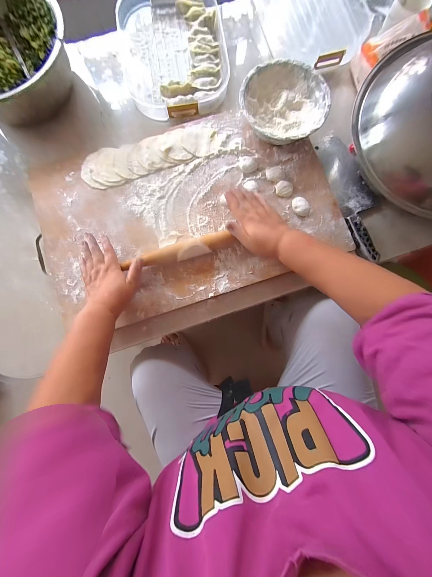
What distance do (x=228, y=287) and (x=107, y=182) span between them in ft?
1.03

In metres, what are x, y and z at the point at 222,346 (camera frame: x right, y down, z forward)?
(0.025, 0.233, 0.856)

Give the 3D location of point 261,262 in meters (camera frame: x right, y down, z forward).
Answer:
(0.086, -0.049, 0.402)

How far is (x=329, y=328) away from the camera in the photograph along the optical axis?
399mm

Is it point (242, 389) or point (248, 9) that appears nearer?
point (242, 389)

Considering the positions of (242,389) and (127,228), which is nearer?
(242,389)

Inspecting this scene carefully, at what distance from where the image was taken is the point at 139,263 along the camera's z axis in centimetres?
36.0

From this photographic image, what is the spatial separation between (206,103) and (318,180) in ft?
0.92

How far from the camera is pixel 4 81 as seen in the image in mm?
427

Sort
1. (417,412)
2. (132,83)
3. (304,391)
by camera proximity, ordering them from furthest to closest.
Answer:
(132,83)
(304,391)
(417,412)

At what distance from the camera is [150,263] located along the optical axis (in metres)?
0.37

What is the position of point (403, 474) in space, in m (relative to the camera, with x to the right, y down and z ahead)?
(0.129, 0.127, 0.145)

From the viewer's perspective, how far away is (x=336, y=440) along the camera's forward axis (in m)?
0.19

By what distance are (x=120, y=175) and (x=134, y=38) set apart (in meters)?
0.34

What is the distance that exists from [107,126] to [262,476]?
653 mm

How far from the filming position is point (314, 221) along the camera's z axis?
16.22 inches

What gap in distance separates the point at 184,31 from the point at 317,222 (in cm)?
52.9

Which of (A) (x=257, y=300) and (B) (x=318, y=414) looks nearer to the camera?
(B) (x=318, y=414)

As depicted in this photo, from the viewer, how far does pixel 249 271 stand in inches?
15.78

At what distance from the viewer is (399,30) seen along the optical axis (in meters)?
0.39

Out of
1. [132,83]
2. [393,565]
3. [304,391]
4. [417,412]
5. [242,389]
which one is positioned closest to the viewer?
[393,565]

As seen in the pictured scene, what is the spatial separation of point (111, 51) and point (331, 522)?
0.81m

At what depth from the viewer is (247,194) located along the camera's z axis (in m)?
0.38
